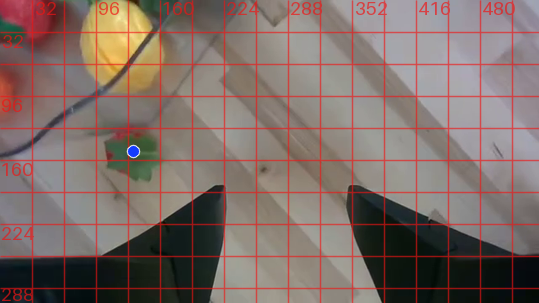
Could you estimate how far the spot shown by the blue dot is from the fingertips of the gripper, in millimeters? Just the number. 134
